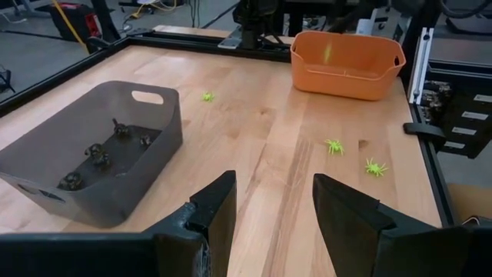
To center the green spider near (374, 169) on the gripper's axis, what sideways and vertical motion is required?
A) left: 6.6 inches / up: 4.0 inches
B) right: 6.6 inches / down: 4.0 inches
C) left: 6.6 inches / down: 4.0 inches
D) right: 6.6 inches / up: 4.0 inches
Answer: B)
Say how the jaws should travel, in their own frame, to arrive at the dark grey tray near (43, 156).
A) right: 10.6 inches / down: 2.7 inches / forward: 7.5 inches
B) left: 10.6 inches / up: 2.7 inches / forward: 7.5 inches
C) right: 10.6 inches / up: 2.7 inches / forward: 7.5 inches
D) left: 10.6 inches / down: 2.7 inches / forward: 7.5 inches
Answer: D)
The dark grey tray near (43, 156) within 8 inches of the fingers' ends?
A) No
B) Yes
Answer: A)
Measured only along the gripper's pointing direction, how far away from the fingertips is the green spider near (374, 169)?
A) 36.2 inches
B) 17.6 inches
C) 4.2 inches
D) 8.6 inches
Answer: D)
